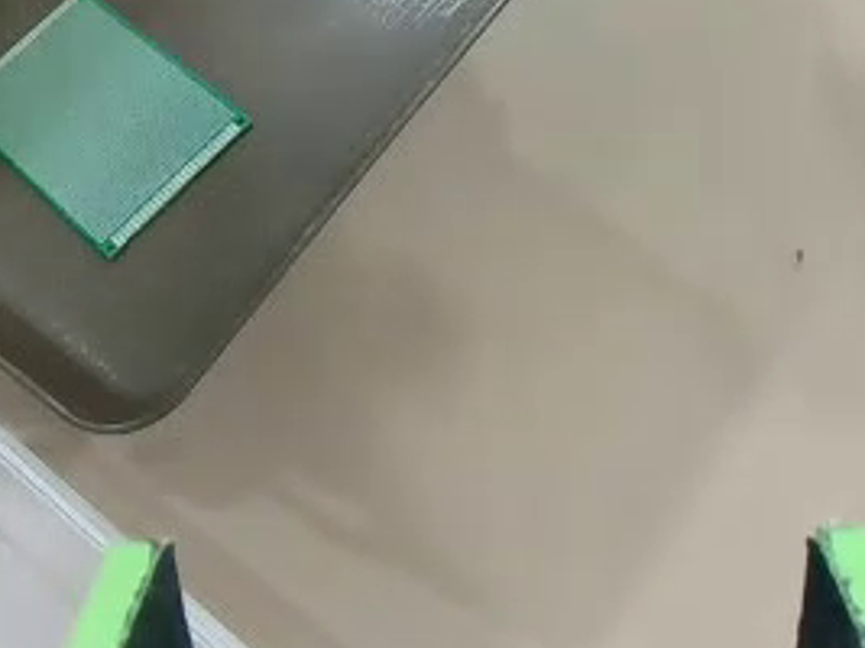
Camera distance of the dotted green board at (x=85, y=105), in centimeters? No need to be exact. Close to 53 cm.
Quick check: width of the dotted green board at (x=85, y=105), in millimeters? About 87 mm.
